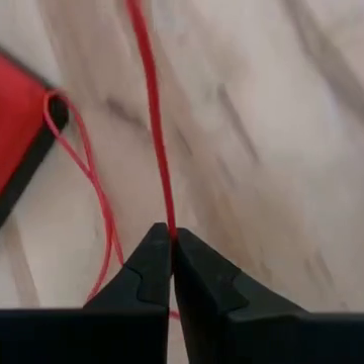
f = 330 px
pixel 239,338/pixel 131,232 farther from lens:
pixel 131,232
closer: pixel 21,109 or pixel 71,215:
pixel 21,109
3D dist pixel 31,142 to pixel 131,232 (centimetres):
6.1
